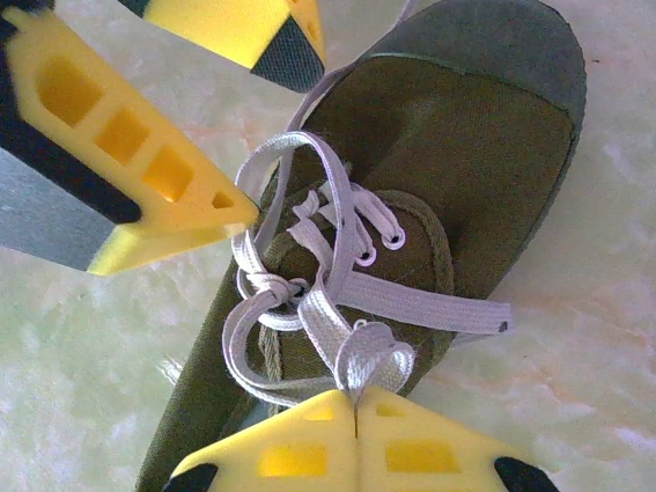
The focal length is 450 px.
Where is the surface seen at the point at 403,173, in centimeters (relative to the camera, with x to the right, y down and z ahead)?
(2.6, -2.5, 15.6)

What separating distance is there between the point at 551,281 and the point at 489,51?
9.3 cm

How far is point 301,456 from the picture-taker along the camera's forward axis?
0.073 metres

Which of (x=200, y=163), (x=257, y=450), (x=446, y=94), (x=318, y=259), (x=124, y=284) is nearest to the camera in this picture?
(x=257, y=450)

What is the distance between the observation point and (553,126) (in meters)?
0.149

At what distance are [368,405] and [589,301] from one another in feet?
0.433

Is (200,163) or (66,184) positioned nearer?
(66,184)

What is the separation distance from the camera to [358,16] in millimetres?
221

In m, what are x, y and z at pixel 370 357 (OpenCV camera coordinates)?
(0.009, 0.022, 0.089)

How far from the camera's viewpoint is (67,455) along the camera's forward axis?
24.0cm

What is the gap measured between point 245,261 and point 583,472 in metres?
0.148

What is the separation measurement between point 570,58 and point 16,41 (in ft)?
0.527

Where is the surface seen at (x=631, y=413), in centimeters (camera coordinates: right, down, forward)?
(11.3, 6.3, 16.3)

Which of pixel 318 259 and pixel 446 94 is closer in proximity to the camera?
pixel 318 259

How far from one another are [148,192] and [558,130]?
13.2 centimetres

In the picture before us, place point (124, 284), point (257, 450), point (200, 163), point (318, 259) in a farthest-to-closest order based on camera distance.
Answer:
point (124, 284) > point (318, 259) > point (200, 163) > point (257, 450)

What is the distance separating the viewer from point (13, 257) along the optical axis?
0.271 m

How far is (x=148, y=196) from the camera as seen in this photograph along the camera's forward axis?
0.293ft

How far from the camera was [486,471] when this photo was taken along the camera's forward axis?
0.061 m

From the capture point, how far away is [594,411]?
0.167 m

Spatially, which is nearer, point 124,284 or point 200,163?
point 200,163

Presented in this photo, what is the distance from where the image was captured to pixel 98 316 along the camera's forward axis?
0.806 ft

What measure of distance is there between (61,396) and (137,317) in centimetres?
6.1
